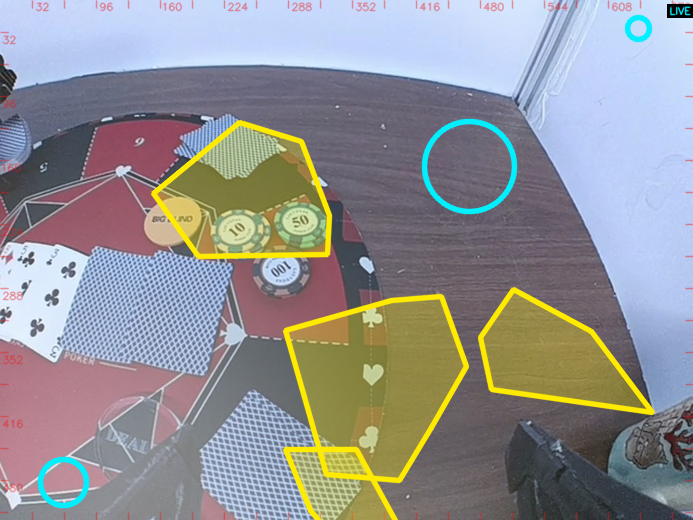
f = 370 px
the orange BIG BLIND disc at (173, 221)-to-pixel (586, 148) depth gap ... 0.141m
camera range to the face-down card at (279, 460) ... 0.187m
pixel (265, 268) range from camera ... 0.249m
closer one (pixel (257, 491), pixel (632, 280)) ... pixel (257, 491)
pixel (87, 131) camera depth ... 0.323m
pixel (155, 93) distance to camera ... 0.376m
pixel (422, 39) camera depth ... 0.447m
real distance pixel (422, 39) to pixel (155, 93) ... 0.362m
